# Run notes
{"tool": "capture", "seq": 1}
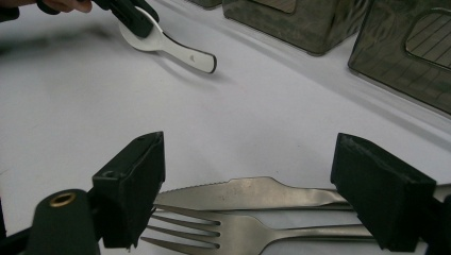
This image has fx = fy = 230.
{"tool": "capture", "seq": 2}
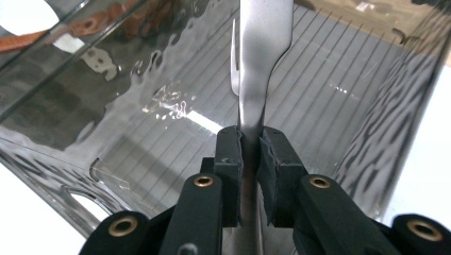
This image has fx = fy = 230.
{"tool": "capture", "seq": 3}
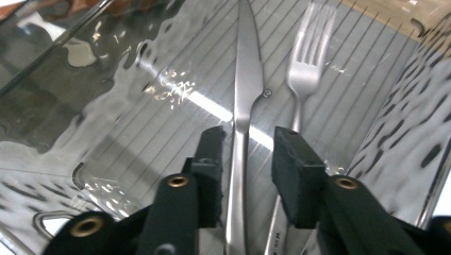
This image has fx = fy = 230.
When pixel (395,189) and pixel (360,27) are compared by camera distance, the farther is pixel (360,27).
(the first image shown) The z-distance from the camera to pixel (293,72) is 21.2 centimetres.
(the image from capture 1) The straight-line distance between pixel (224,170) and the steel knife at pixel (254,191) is 2.4 centimetres.
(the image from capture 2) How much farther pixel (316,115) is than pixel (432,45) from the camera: 4.7 centimetres.
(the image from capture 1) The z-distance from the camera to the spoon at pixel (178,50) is 23.1 centimetres.
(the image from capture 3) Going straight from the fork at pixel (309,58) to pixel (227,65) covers 6.4 centimetres.
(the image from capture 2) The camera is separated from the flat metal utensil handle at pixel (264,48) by 8.2 centimetres.
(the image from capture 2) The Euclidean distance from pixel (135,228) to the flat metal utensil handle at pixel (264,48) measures 6.9 centimetres.
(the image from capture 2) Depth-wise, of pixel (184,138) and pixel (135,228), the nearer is pixel (135,228).
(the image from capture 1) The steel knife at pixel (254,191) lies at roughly 13.8 centimetres from the camera.
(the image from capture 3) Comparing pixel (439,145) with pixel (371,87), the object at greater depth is pixel (371,87).
